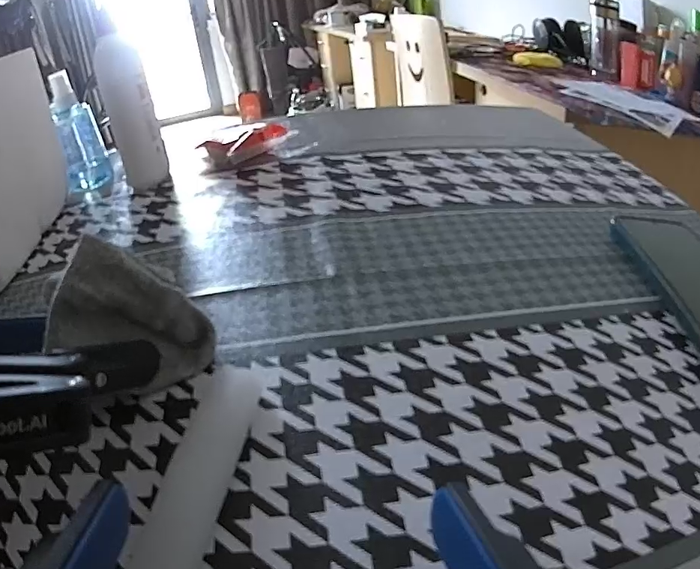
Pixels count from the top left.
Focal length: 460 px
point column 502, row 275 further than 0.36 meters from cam no
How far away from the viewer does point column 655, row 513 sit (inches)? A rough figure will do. The camera is 5 inches from point column 655, row 513.
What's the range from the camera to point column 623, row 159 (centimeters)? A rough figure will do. The camera is 41 centimeters from point column 623, row 159.
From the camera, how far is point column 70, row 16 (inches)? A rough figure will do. It's about 104 inches away.
